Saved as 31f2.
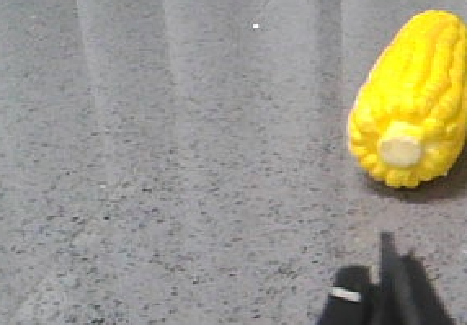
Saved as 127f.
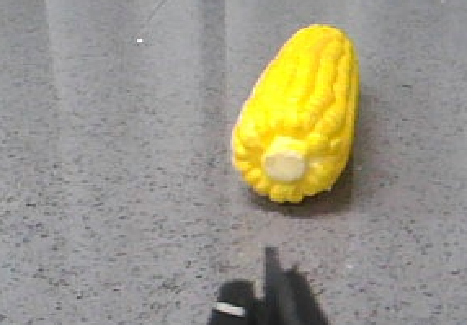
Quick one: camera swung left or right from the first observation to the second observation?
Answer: right
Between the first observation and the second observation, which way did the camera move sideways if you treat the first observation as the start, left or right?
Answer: right
